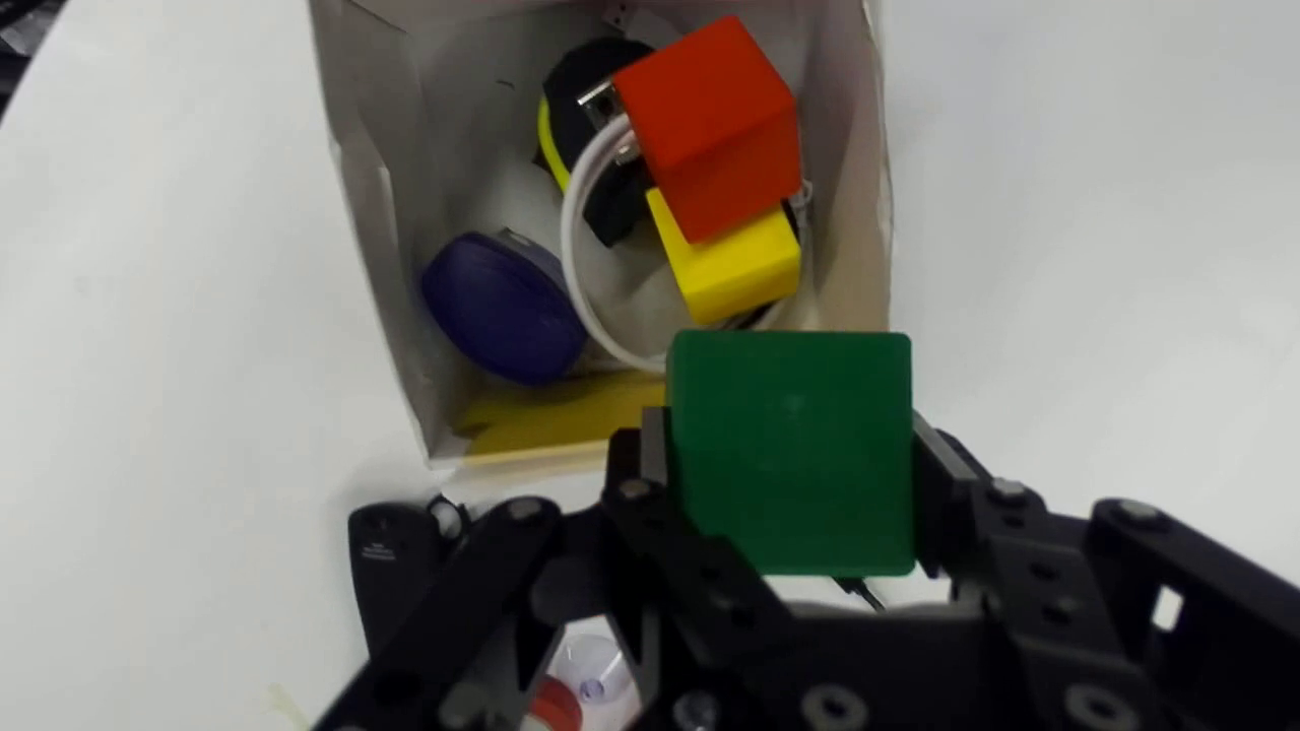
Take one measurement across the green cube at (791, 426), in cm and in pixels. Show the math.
Actual span ≈ 5.1 cm
Opposite edges: (791, 332), (791, 575)
Span in the image = 575 - 332 = 243 px
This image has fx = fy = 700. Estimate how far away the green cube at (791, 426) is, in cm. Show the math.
Distance = focal length · actual span / span in the image = 700 · 5.1 / 243 = 14.7 cm
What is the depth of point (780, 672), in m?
0.076
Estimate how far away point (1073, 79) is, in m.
0.316
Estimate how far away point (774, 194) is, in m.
0.262
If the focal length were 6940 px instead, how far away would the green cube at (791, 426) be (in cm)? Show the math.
Distance = focal length · actual span / span in the image = 6940 · 5.1 / 243 = 145.7 cm
